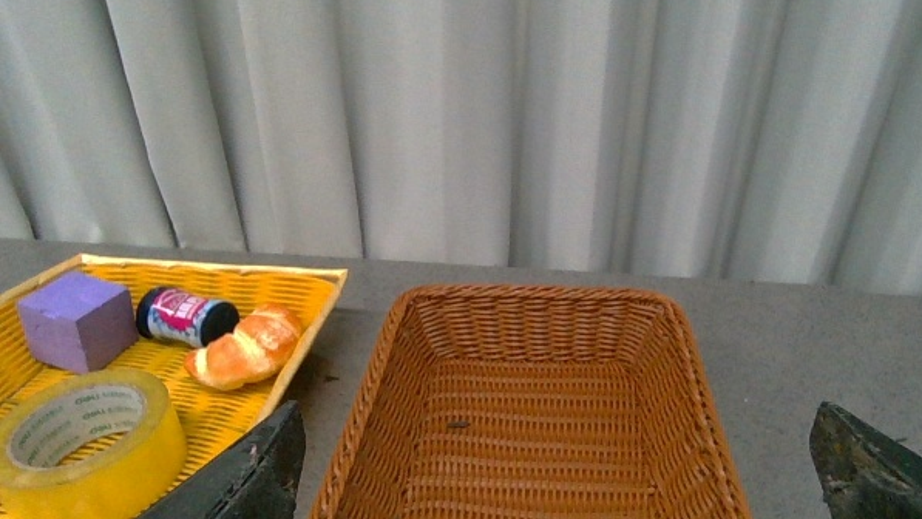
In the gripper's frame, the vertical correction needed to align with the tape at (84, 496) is 23.2 cm down.
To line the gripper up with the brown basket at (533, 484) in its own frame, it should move 1.8 cm to the right and 26.2 cm down.
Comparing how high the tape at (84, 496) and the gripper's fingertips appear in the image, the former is lower.
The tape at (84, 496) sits 39.3 cm from the gripper's fingertips.
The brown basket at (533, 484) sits 34.2 cm from the gripper's fingertips.
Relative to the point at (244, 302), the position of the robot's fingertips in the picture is lower.
